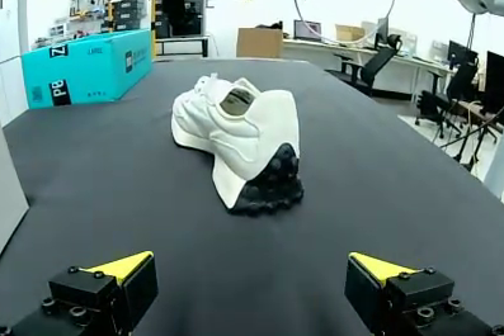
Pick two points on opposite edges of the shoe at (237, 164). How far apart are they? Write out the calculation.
Actual size ≈ 14.2 cm
Endpoints: (232, 83), (241, 212)
Size in the image = √((241 - 232)² + (212 - 83)²) = 129 px
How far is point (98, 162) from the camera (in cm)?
33.7
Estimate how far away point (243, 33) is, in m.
2.471
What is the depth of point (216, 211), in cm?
27.4
